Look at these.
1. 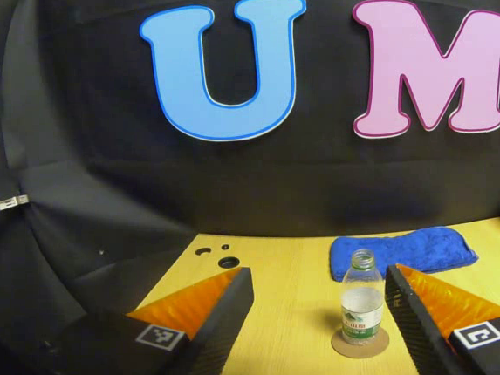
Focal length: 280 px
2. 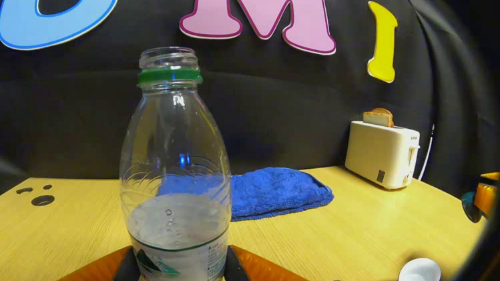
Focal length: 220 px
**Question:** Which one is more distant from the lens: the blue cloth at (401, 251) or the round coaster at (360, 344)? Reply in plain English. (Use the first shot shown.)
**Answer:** I'd go with the blue cloth.

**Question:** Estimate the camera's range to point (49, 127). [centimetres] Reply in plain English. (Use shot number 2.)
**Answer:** Depth: 28.1 centimeters.

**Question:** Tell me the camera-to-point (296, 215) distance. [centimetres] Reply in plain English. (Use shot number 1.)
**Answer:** The depth is 65.5 centimeters.

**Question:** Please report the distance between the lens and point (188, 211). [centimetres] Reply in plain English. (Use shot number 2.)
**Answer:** Roughly 8.7 centimeters.

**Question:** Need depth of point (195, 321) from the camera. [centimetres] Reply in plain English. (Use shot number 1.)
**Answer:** 10.7 centimeters, roughly.

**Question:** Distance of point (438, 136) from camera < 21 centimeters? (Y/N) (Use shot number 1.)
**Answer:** N.

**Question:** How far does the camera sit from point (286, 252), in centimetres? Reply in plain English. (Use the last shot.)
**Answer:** 24.6 centimeters from the camera.

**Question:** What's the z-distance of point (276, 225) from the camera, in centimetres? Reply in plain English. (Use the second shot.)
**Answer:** Somewhere near 31.2 centimeters.

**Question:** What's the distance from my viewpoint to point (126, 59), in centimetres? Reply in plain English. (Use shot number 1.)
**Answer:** Its depth is about 49.5 centimeters.

